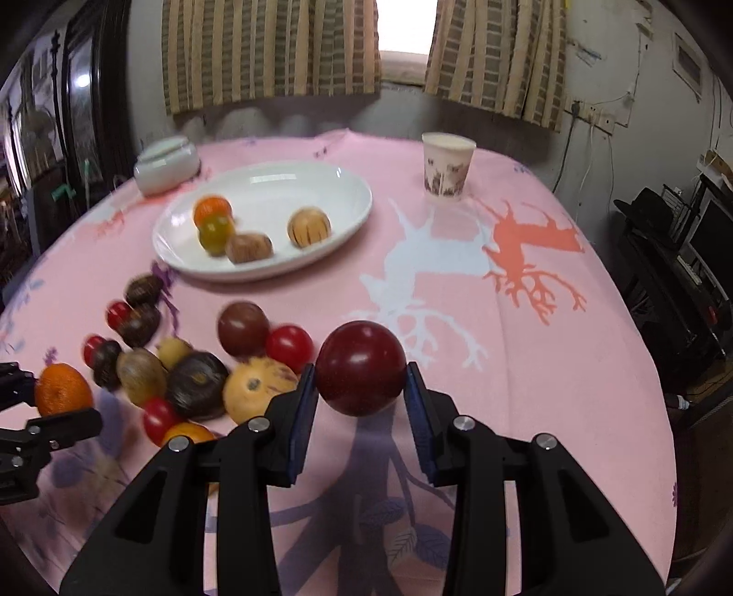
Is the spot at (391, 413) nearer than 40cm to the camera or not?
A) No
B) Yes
B) Yes
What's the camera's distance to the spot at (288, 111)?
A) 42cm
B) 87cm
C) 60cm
B) 87cm
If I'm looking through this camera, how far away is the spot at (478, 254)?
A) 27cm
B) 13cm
A) 27cm
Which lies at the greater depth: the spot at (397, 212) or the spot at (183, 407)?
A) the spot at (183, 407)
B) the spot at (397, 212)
B) the spot at (397, 212)
